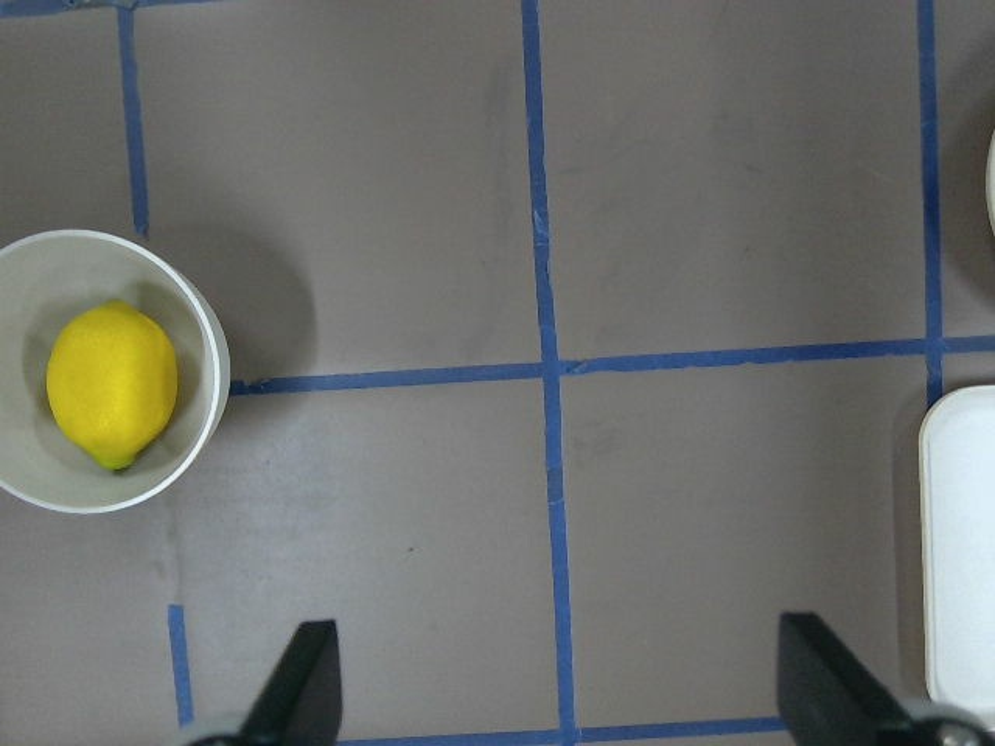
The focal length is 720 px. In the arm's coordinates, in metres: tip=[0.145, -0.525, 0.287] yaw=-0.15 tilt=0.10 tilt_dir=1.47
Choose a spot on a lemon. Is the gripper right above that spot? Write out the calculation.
Lemon: at (112, 364)
Spot straight below the gripper: (524, 458)
Offset right in the image ≈ -0.227 m
Offset up in the image ≈ 0.064 m
Image right, in the arm's axes = (cos(yaw), sin(yaw)) = (cos(-0.15), sin(-0.15)) = (0.989, -0.149)
Image up, in the arm's axes = (-sin(yaw), cos(yaw)) = (0.149, 0.989)
Move = offset right × image right + offset up × image up = -0.227 × (0.989, -0.149) + 0.064 × (0.149, 0.989) = (-0.215, 0.097) m
New position = tip + move = (0.145, -0.525) + (-0.215, 0.097) = (-0.070, -0.428) m
Distance to move = √((-0.215)² + 0.097²) = 0.236 m
Lined up (within 0.02 m)? 0.236 ≥ 0.02, so no
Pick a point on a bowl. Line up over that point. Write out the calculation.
Bowl: at (56, 272)
Spot straight below the gripper: (524, 458)
Offset right in the image ≈ -0.263 m
Offset up in the image ≈ 0.116 m
Image right, in the arm's axes = (cos(yaw), sin(yaw)) = (cos(-0.15), sin(-0.15)) = (0.989, -0.149)
Image up, in the arm's axes = (-sin(yaw), cos(yaw)) = (0.149, 0.989)
Move = offset right × image right + offset up × image up = -0.263 × (0.989, -0.149) + 0.116 × (0.149, 0.989) = (-0.243, 0.154) m
New position = tip + move = (0.145, -0.525) + (-0.243, 0.154) = (-0.098, -0.371) m
Distance to move = √((-0.243)² + 0.154²) = 0.288 m
Lined up before the move (within 0.02 m)? 0.288 ≥ 0.02, so no
